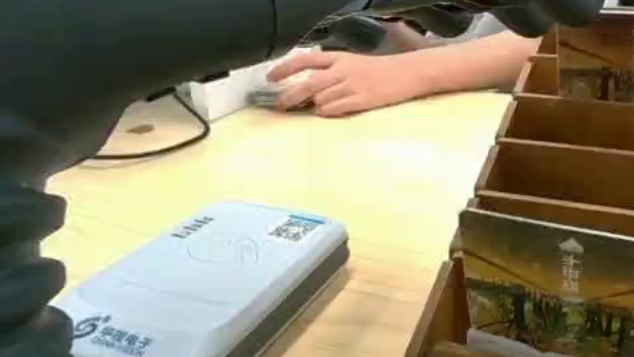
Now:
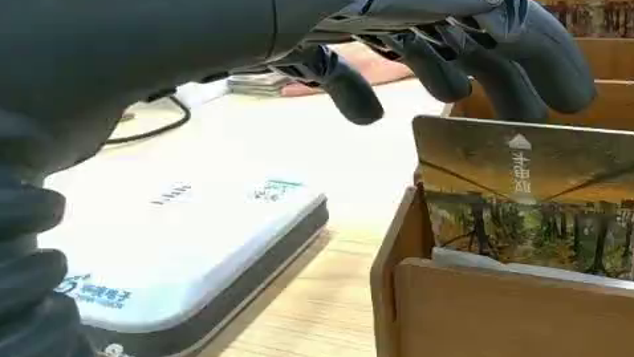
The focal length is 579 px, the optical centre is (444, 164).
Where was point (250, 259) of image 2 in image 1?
[271, 305]
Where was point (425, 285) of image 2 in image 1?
out of view
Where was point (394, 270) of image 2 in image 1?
[428, 355]
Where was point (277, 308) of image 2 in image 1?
[296, 355]
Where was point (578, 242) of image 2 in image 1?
[623, 340]
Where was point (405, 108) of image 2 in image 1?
[425, 132]
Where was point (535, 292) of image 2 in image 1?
out of view
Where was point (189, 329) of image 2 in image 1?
out of view
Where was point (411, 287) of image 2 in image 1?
out of view
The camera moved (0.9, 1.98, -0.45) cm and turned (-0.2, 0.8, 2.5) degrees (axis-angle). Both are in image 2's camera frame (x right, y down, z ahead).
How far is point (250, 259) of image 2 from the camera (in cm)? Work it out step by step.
In image 1: (271, 305)
Lens distortion: small
Without the rotation = (271, 305) rotated by (0.2, -0.8, -2.5) degrees = (269, 311)
Disparity in y = 311 − 259 = 52 px
Pixels from centre = 311 − 164 = 147 px
Depth = (focal length × move down − pixels from centre × move ahead) ÷ disparity = (579 × 1.98 − 147 × (-0.45)) ÷ 52 = (1146.42 − (-66.15)) ÷ 52 = 1212.57 ÷ 52 = 23.3 cm
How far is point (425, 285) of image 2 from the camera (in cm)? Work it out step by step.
In image 1: out of view, so can't triangulate
Depth by eye ≈ 14.6 cm
